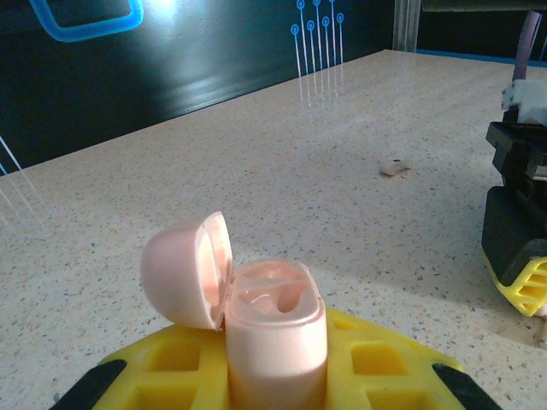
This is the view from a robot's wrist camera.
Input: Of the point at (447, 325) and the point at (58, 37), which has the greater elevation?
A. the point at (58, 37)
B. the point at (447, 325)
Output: A
